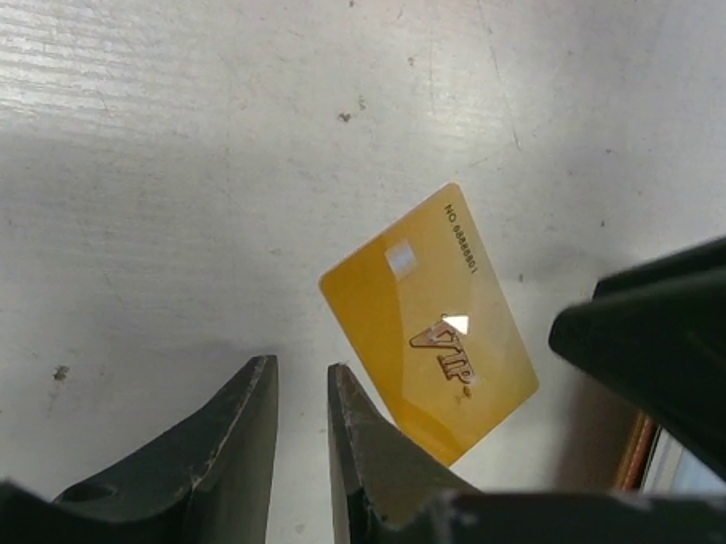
which farther the surface at (x=387, y=405) or the surface at (x=34, y=71):
The surface at (x=387, y=405)
dist the surface at (x=34, y=71) to the surface at (x=622, y=410):
0.24 meters
depth order the surface at (x=622, y=410) vs the surface at (x=360, y=252) - farther:
The surface at (x=622, y=410)
depth at the surface at (x=295, y=389):
0.18 meters
the surface at (x=510, y=37) distance from lens:
0.19 meters
